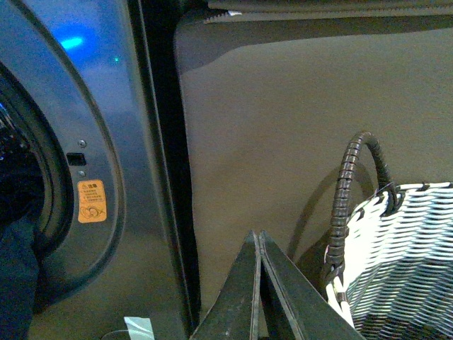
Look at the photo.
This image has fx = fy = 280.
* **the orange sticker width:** 35 mm
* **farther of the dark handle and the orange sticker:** the orange sticker
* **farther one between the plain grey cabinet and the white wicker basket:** the white wicker basket
